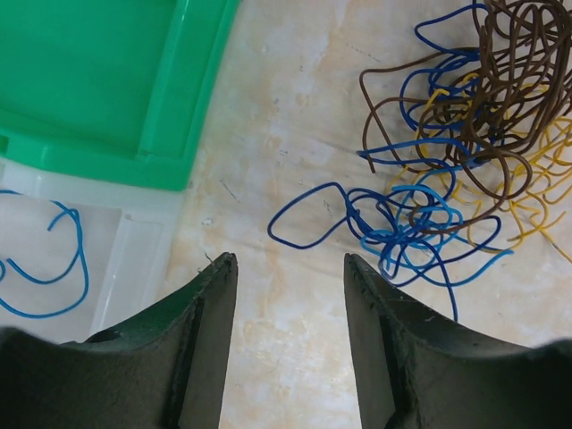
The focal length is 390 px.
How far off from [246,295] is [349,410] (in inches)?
3.87

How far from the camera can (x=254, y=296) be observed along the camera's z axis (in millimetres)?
228

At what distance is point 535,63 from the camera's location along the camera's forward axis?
188 millimetres

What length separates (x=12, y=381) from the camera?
3.5cm

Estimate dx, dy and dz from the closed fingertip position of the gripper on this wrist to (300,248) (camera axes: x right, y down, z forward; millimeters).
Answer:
(7, 0, 75)

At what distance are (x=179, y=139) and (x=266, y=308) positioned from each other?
110mm

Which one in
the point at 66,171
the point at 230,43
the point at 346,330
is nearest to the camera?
the point at 66,171

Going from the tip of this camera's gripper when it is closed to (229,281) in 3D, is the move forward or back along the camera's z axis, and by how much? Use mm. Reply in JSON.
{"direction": "back", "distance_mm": 23}

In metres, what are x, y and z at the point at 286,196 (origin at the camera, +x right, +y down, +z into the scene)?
(0.000, -0.010, 0.220)

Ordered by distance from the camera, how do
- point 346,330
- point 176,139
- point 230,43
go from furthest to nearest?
point 346,330 → point 230,43 → point 176,139

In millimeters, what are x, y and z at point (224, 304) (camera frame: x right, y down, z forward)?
(-19, 28, 119)

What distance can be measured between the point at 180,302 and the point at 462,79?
0.19 metres

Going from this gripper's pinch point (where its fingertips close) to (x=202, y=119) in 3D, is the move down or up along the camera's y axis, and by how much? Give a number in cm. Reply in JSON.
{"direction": "up", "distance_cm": 6.5}

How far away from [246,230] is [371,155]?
0.272 feet

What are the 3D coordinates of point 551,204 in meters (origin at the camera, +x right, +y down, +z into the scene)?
(0.155, -0.006, 0.222)

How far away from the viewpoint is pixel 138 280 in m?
0.19

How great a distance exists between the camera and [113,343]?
0.221 ft

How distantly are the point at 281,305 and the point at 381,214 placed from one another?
0.258 ft

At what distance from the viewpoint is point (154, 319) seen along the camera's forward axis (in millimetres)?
85

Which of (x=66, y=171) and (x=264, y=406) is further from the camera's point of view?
(x=264, y=406)

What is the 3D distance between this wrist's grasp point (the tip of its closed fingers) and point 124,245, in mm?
81

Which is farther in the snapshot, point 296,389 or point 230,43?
point 296,389

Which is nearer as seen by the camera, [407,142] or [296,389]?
[407,142]

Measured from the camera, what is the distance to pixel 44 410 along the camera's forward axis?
4.0 centimetres

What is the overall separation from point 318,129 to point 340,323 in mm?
115

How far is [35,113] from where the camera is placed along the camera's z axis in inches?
8.22

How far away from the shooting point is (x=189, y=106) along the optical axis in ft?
0.58
